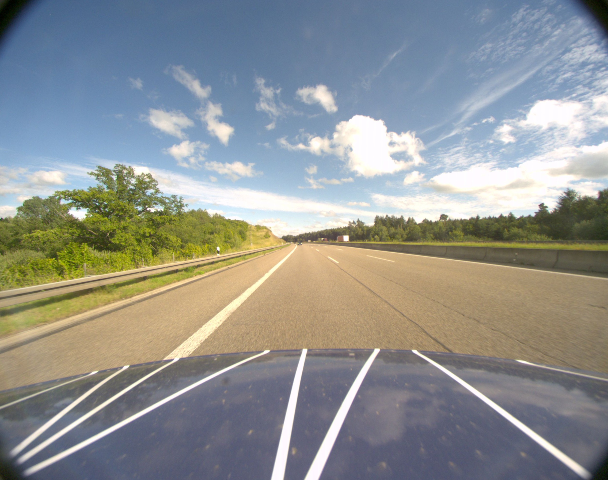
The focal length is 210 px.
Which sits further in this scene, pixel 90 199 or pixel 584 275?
pixel 90 199

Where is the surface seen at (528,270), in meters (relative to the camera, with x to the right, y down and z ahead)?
(10.10, 1.25, 9.65)

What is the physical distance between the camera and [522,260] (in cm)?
1050

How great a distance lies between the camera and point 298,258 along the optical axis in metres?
19.5

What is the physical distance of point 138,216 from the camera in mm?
34674

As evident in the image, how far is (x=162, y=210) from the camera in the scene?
134 ft

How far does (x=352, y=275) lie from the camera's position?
391 inches

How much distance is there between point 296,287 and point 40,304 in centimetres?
612

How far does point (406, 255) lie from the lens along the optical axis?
1950 cm

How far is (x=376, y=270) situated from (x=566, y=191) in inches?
3833

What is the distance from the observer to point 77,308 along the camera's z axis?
5.31m

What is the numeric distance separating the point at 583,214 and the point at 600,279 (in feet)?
240

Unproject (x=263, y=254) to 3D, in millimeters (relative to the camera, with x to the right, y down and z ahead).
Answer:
(-5144, 1552, 26479)

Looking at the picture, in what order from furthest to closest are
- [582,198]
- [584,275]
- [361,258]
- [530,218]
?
[530,218] → [582,198] → [361,258] → [584,275]

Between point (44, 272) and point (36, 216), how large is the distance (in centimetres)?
7384

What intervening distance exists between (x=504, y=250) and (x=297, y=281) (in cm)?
1164

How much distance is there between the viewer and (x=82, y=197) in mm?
27703

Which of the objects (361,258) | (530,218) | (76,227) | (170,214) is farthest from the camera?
(530,218)

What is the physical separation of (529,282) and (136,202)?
5172cm

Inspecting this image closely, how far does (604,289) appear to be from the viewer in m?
6.06

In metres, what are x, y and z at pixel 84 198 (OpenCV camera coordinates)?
(-28.83, -5.68, 27.93)

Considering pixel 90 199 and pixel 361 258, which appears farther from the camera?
pixel 90 199

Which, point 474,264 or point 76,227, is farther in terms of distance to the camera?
point 76,227
